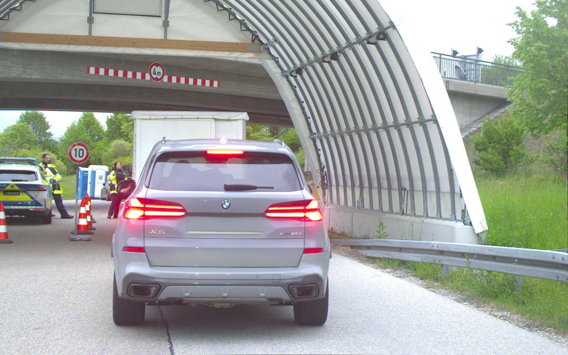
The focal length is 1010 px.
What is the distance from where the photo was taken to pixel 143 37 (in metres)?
25.9

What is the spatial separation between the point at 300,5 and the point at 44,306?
12923mm

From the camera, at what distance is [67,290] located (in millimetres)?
12020

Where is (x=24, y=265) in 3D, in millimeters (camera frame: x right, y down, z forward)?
(-3825, 1350, 15070)

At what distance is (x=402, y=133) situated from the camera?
20310 mm

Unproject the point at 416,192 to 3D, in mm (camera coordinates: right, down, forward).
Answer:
(2712, 376, 20458)

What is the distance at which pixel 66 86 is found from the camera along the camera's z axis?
42417mm

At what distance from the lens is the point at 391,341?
29.1 ft

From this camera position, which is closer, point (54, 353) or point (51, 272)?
point (54, 353)

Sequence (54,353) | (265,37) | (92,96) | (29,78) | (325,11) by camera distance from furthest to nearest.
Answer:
(92,96) → (29,78) → (265,37) → (325,11) → (54,353)

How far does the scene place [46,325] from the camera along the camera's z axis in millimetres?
9557

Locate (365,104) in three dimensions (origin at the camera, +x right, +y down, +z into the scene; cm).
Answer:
(181, -150, 2188)

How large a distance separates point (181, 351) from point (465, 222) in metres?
10.1

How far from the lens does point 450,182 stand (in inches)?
724

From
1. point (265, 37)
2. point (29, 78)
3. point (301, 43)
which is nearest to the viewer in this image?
point (301, 43)

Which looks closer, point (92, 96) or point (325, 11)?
point (325, 11)

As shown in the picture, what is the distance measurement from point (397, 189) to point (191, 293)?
43.2 ft

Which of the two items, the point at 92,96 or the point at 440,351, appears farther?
the point at 92,96

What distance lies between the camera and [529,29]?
1093 inches

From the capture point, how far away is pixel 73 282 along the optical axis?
1279cm

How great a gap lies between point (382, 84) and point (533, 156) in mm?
16483

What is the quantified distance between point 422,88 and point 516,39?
1084cm

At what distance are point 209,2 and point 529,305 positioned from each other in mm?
16528
